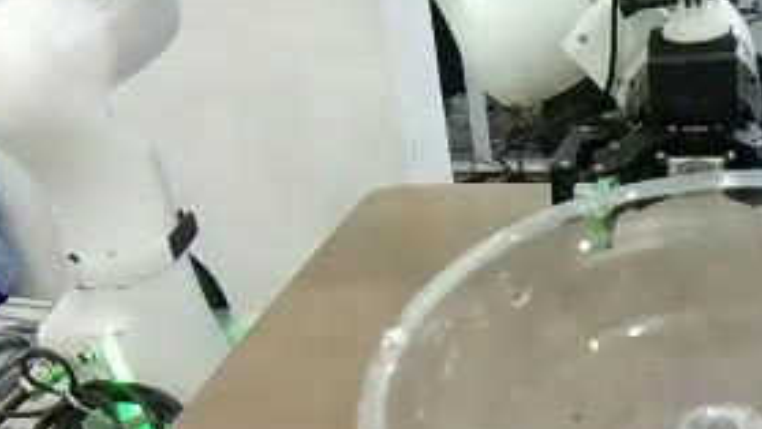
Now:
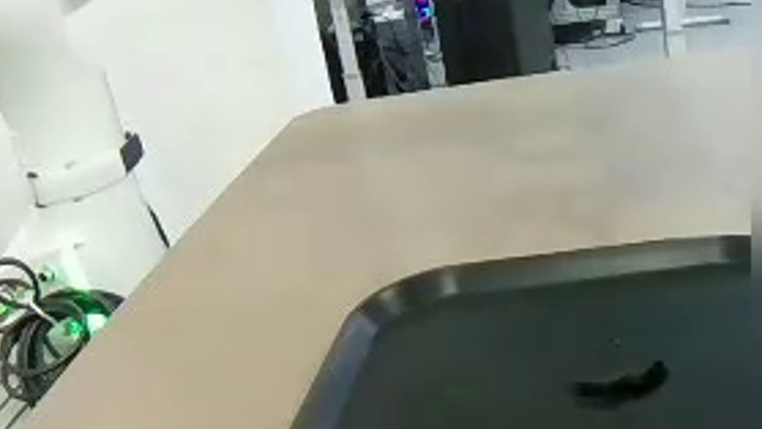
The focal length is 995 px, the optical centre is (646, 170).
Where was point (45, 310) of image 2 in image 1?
[79, 401]
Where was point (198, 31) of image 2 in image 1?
[300, 12]
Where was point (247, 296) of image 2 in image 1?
out of view
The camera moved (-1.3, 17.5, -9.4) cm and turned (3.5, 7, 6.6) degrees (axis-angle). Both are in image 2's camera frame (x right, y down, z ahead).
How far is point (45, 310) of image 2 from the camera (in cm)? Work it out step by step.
Match in image 1: (79, 401)
Lens distortion: too large to triangulate
Depth by eye ≈ 75.9 cm
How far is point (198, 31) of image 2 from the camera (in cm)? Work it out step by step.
Match in image 1: (300, 12)
Lens distortion: too large to triangulate
Depth by eye ≈ 183.8 cm
